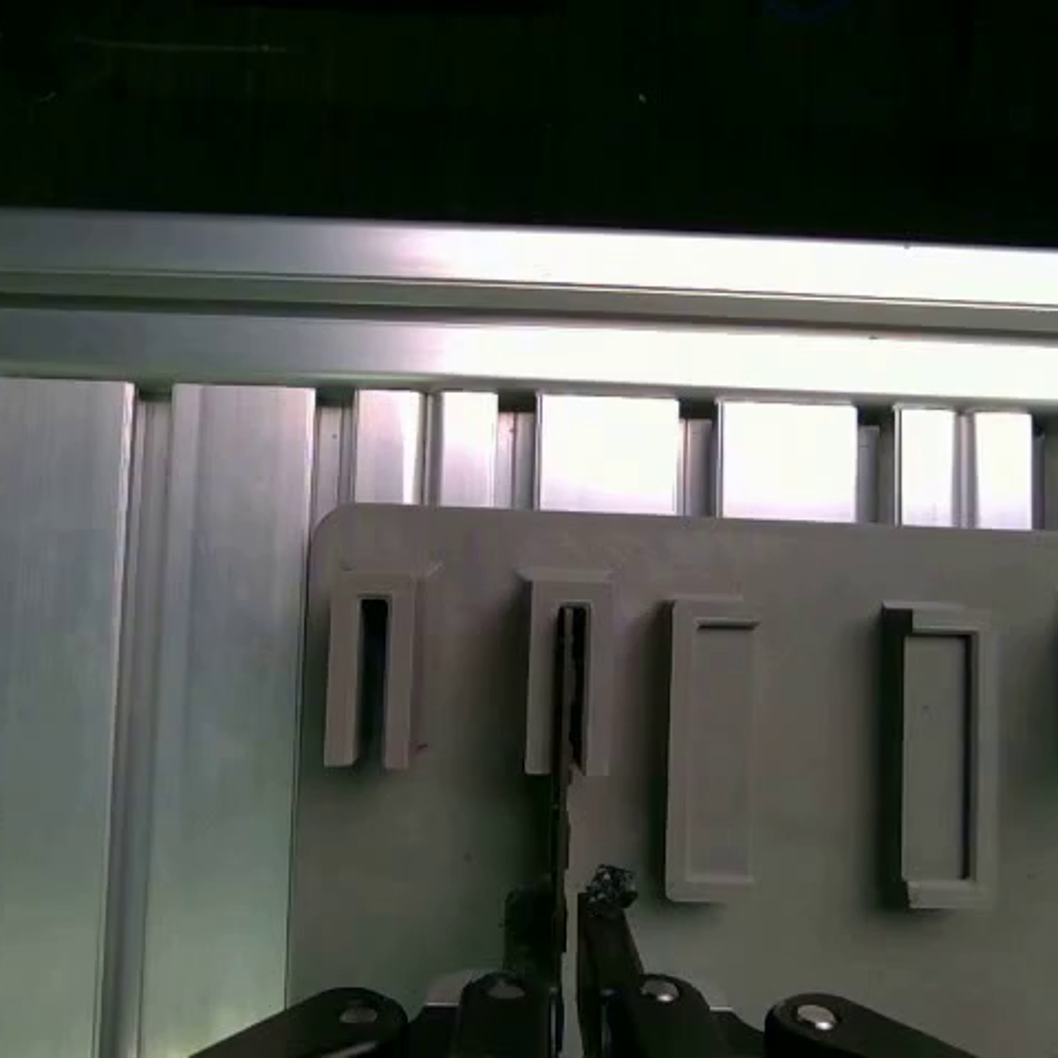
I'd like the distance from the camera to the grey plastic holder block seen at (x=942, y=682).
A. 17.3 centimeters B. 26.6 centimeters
A. 17.3 centimeters
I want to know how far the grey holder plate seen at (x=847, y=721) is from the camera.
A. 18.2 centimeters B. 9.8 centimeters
A. 18.2 centimeters
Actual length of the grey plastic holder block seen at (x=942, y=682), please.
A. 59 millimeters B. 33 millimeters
A. 59 millimeters
